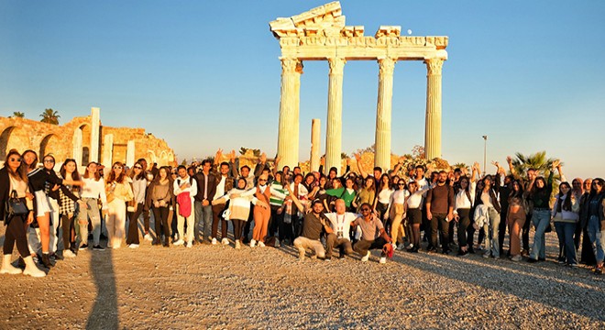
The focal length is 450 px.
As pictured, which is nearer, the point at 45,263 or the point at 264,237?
the point at 45,263

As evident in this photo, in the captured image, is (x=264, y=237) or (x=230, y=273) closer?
(x=230, y=273)

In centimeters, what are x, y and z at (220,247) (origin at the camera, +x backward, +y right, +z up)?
(-918, -169, -171)

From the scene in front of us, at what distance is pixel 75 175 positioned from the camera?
8055 millimetres

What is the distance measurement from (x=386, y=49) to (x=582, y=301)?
65.8 ft

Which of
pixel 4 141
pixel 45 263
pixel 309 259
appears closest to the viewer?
pixel 45 263

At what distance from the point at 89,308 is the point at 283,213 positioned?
5.50 meters

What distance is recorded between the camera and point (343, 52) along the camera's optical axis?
24.5 metres

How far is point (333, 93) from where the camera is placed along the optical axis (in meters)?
24.4

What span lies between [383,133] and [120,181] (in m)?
17.2

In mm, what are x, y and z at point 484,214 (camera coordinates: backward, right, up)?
(-8969, 3656, -1004)

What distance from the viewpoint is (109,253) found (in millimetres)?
8070

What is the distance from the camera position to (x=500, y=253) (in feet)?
30.5

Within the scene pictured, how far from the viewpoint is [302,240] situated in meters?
8.30

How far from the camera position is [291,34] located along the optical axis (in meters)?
24.6

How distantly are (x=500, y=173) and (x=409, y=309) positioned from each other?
17.2 feet

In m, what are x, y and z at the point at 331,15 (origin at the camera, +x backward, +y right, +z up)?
(-24.42, 1.58, 8.20)

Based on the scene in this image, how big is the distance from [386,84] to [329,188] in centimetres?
1473

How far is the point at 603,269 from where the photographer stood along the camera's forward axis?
762cm

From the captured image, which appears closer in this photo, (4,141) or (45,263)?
(45,263)

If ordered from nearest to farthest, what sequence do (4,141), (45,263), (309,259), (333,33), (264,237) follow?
(45,263) < (309,259) < (264,237) < (333,33) < (4,141)

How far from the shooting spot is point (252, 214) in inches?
406

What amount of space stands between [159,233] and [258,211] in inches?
81.8
